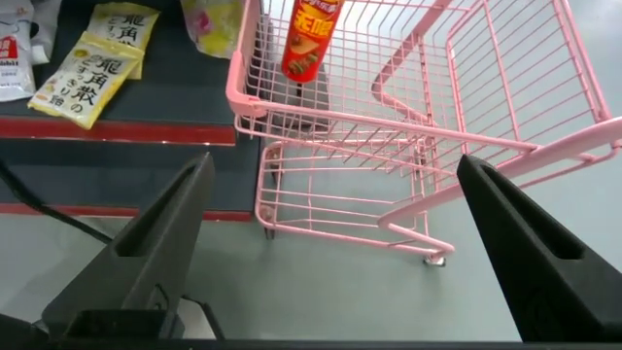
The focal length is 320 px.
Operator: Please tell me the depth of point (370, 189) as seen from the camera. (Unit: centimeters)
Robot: 117 cm
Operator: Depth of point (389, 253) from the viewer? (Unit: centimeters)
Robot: 111 cm
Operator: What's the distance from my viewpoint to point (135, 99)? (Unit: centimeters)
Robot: 62 cm
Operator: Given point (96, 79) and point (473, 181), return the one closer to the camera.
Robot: Point (473, 181)
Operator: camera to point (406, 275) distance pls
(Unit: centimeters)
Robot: 109 cm
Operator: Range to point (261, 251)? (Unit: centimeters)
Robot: 106 cm
